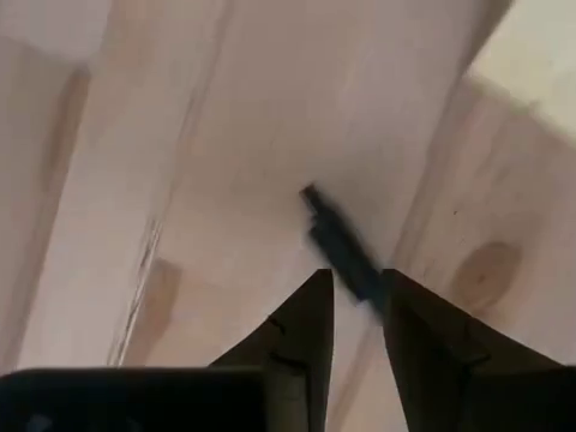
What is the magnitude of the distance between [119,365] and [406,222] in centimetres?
12.3

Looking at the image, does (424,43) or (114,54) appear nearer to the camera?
(424,43)

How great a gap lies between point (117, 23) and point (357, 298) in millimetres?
128

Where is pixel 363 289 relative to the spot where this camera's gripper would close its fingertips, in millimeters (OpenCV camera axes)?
(5, 6, 24)

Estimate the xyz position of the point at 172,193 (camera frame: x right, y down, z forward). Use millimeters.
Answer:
(-41, -8, 145)

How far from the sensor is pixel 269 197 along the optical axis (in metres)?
0.14

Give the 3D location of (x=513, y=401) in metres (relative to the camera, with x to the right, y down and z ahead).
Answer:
(0.026, 0.022, 0.043)

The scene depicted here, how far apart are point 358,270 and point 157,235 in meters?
0.07

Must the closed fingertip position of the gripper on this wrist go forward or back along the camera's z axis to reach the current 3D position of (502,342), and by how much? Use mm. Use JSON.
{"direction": "back", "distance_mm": 46}

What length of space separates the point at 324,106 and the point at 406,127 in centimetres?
2.8

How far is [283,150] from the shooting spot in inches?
5.25

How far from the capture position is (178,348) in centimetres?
15.1

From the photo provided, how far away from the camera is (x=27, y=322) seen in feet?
0.55

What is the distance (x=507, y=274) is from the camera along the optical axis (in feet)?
0.39

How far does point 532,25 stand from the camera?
0.352ft

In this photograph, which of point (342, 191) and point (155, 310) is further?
point (155, 310)

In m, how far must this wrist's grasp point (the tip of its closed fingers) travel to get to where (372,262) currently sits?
0.02

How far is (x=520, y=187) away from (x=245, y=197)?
0.09m

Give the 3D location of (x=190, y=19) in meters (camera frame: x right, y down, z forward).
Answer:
(-0.033, -0.067, 0.136)

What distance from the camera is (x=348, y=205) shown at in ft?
0.43

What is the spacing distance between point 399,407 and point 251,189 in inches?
3.63

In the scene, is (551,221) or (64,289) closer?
(551,221)

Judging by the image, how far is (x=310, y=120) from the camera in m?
0.13

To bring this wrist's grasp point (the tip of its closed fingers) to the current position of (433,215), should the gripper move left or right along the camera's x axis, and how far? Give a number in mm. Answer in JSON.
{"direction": "right", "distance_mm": 27}

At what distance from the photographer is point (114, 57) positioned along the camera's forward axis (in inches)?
5.70
